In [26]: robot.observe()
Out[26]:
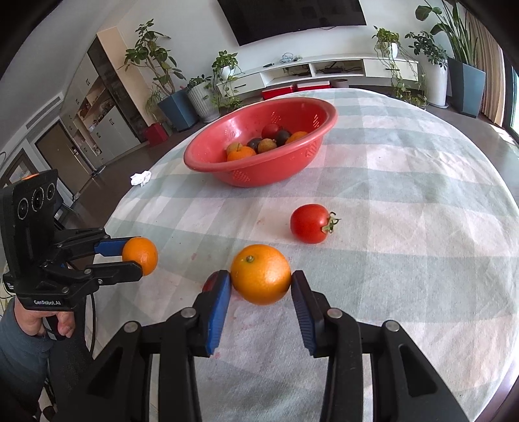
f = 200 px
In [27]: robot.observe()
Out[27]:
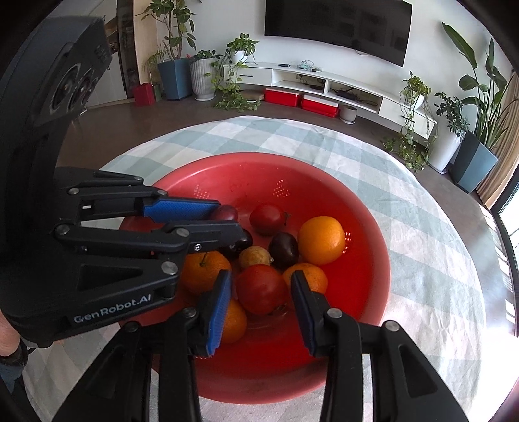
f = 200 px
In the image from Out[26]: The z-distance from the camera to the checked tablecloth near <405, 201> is 5.9 inches.
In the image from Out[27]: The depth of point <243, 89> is 70.8 inches.
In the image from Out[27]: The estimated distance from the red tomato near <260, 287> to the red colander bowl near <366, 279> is 2.8 inches.
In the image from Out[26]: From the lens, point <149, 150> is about 97.0 inches away.
